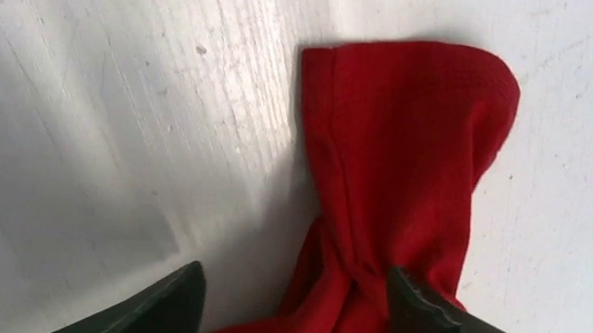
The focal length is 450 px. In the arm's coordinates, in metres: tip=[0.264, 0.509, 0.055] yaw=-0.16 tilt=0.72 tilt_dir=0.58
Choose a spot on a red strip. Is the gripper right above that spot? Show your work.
Red strip: at (405, 159)
Spot straight below the gripper: (254, 239)
Error right in the image ≈ 0.047 m
Error up in the image ≈ 0.031 m
Image right, in the arm's axes = (cos(yaw), sin(yaw)) = (cos(-0.16), sin(-0.16)) = (0.987, -0.159)
Image up, in the arm's axes = (-sin(yaw), cos(yaw)) = (0.159, 0.987)
Move = error right × image right + error up × image up = 0.047 × (0.987, -0.159) + 0.031 × (0.159, 0.987) = (0.051, 0.023) m
Goal = tip + move = (0.264, 0.509) + (0.051, 0.023) = (0.315, 0.532) m
Distance to move = √(0.051² + 0.023²) = 0.056 m
Lined up (within 0.02 m)? 0.056 ≥ 0.02, so no
